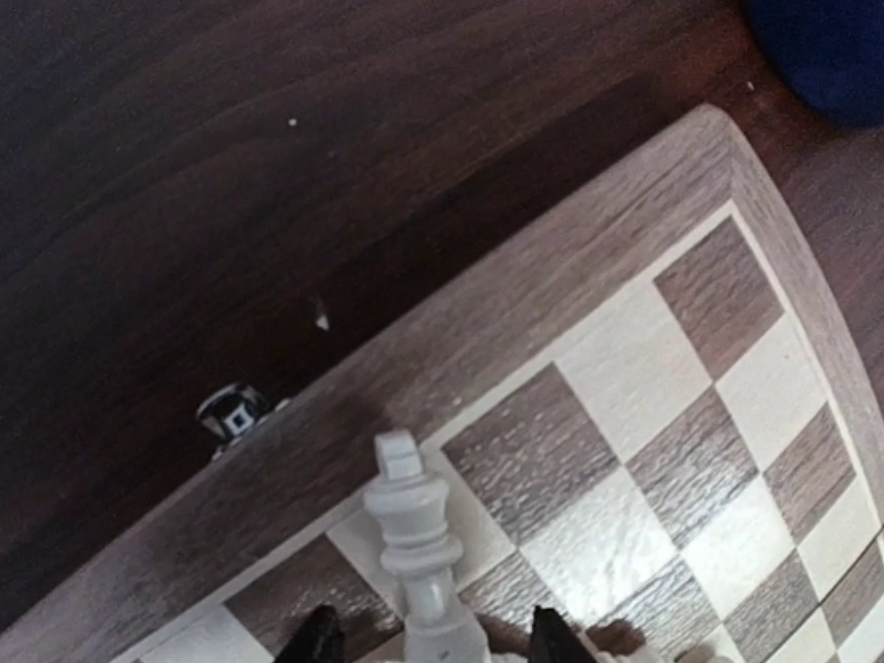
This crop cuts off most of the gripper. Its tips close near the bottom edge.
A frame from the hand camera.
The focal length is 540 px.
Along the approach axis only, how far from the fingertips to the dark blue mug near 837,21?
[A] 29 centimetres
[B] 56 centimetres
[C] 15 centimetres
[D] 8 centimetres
D
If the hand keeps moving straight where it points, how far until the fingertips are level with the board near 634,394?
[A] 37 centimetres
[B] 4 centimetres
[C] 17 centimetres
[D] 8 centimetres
B
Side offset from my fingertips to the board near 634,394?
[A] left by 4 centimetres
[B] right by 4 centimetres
B
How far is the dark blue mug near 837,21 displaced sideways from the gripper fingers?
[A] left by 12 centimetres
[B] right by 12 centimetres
B
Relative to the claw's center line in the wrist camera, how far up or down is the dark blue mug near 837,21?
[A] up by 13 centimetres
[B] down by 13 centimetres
A
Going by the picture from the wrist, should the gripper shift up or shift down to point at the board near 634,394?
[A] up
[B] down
A
